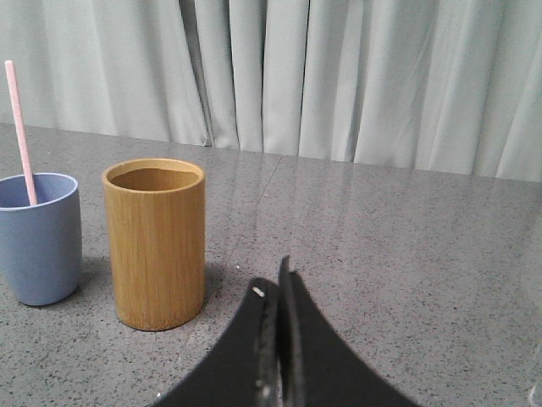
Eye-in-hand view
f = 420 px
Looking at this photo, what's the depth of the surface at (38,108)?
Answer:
88.8 centimetres
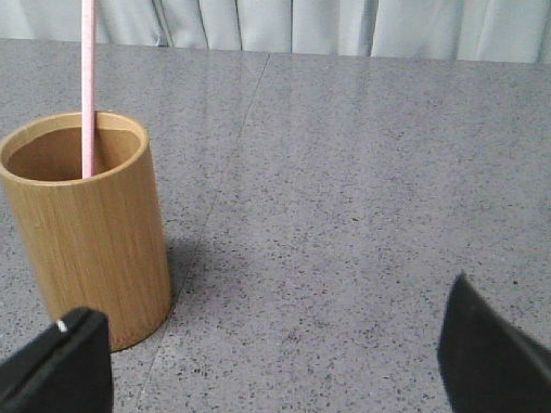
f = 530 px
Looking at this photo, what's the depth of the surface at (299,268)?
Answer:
40.2 centimetres
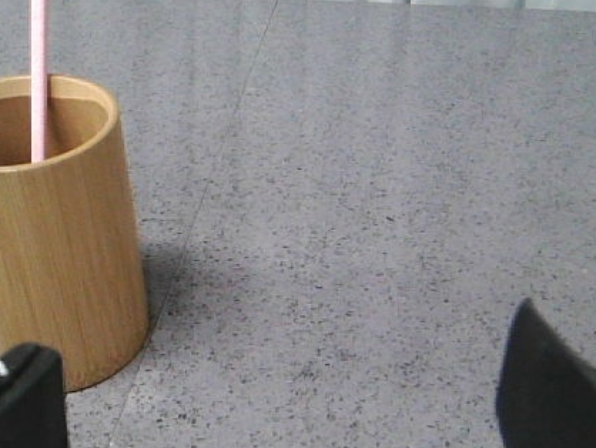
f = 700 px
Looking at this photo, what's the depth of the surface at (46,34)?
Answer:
31.4 centimetres
